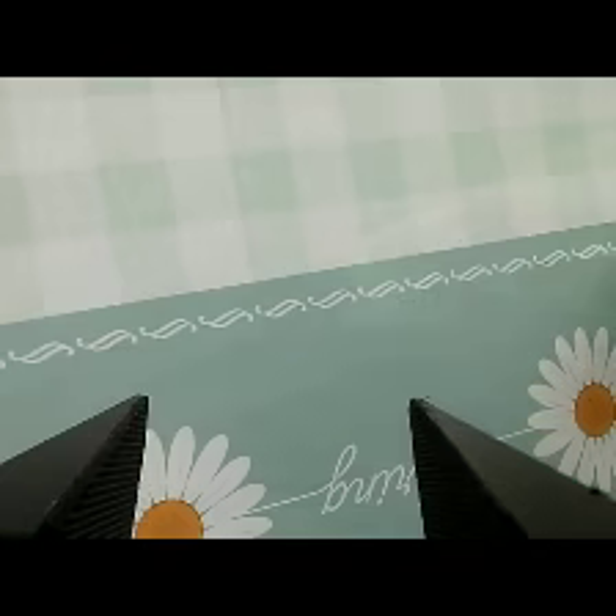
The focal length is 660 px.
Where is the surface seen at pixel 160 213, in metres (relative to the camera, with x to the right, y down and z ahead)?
(-0.071, -0.060, 0.373)

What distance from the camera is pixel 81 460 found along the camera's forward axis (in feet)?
0.297

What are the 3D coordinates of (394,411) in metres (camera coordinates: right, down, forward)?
(0.068, 0.058, 0.417)

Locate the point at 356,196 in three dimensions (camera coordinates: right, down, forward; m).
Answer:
(0.043, -0.077, 0.416)

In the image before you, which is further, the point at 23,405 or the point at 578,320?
the point at 578,320

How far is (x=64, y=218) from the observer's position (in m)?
0.355

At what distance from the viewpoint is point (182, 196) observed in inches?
14.88

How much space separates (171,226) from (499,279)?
224 millimetres

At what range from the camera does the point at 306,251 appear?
40.2cm

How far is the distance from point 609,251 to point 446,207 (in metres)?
0.139

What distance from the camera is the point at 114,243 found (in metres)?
0.363

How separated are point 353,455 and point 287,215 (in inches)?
5.96

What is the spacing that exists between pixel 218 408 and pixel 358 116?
20.3cm

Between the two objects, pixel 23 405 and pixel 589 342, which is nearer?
pixel 23 405

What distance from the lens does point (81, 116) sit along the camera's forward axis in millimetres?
361

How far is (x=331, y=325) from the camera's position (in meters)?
0.405

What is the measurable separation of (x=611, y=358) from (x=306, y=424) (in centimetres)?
24.1

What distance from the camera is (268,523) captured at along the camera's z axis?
0.383 metres

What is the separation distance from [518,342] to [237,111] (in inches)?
9.49

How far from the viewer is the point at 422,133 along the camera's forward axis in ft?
1.425
